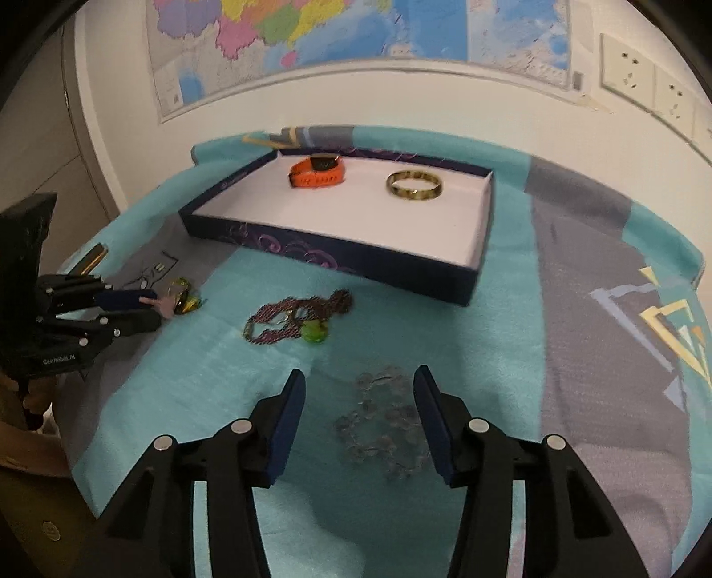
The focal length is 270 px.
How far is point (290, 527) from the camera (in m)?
0.090
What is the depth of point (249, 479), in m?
0.060
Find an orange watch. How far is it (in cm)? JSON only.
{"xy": [332, 173], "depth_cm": 27.8}
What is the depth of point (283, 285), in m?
0.191
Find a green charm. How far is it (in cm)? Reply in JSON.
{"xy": [315, 330], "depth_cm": 15.4}
